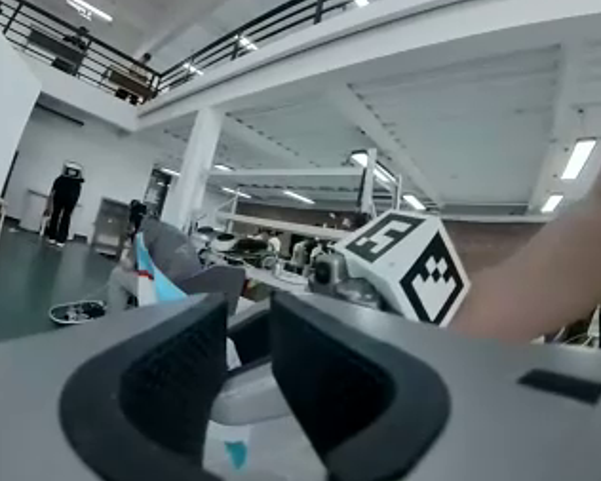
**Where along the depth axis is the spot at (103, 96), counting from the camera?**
roughly 357cm

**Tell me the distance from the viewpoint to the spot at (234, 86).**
roughly 265cm

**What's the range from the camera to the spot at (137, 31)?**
roughly 571cm

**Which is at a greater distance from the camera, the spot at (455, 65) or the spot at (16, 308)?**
the spot at (455, 65)

